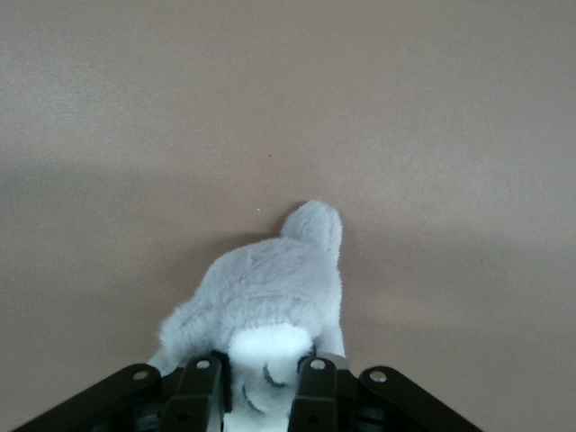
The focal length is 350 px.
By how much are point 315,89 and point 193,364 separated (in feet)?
0.450

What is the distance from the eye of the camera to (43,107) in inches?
6.52

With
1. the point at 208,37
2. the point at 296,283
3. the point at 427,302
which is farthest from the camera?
the point at 427,302

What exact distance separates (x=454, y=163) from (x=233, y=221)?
123 millimetres

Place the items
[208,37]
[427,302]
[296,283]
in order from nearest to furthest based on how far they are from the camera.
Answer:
[296,283], [208,37], [427,302]

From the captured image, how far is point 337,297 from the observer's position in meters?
0.151

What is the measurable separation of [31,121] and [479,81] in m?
0.228

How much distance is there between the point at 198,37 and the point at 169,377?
15.2 cm

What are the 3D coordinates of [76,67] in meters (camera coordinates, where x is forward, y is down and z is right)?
(0.165, -0.073, -0.103)

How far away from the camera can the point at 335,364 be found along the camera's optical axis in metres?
0.121

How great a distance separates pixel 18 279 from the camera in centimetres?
17.3

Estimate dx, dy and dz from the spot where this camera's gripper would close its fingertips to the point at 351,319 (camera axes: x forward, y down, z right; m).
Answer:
(0.028, -0.007, 0.044)

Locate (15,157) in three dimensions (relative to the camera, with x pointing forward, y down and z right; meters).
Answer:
(0.167, -0.030, -0.133)

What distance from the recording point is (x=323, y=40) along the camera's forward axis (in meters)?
0.175

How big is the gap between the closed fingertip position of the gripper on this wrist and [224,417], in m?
0.041

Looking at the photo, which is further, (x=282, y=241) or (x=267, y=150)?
(x=267, y=150)

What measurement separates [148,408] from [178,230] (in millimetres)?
89

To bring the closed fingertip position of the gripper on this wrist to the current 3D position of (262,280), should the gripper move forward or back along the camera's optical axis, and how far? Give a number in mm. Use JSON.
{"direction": "back", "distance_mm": 27}

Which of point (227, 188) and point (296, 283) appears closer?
point (296, 283)

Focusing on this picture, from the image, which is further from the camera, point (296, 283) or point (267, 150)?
point (267, 150)

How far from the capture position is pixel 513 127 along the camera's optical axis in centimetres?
18.9

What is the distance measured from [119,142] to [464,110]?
0.179 metres

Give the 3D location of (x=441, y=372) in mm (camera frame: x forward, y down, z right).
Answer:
(201, 88, 88)

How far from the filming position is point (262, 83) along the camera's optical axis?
0.174 meters

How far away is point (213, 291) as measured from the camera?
0.138 metres

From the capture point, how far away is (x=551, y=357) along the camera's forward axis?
207 mm

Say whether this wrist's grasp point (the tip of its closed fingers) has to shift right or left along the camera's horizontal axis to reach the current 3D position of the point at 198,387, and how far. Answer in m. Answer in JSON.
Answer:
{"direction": "left", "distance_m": 0.018}
